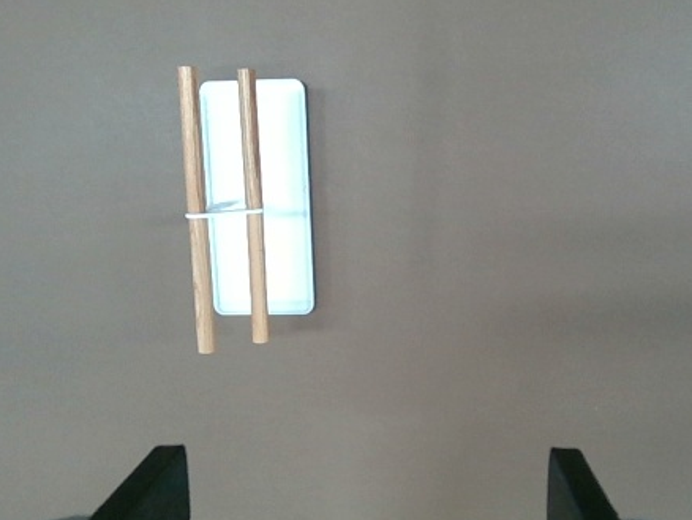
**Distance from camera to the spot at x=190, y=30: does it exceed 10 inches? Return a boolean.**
true

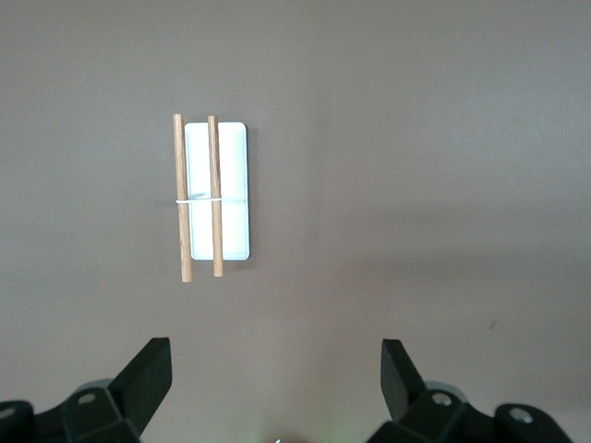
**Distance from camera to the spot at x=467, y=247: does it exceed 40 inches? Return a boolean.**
false

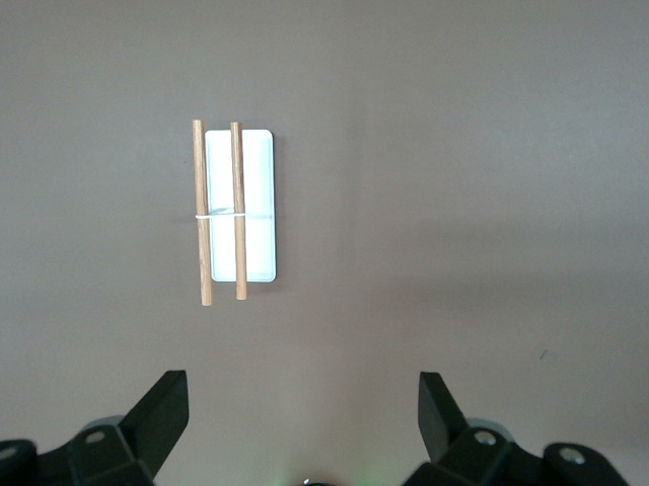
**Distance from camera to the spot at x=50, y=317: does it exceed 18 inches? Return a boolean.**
true

